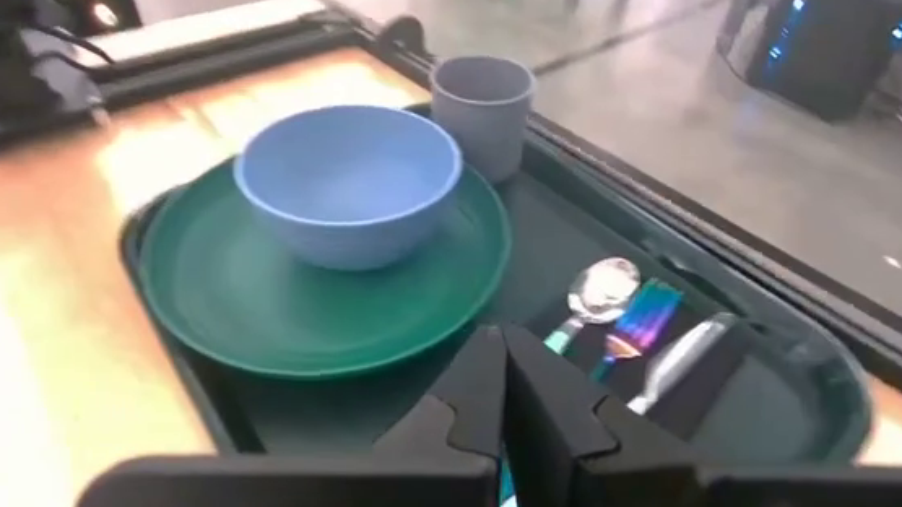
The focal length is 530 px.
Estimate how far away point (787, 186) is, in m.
2.084
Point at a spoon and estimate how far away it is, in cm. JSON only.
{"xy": [607, 281], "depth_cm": 36.7}
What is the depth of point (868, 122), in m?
2.415
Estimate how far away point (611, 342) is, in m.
0.354
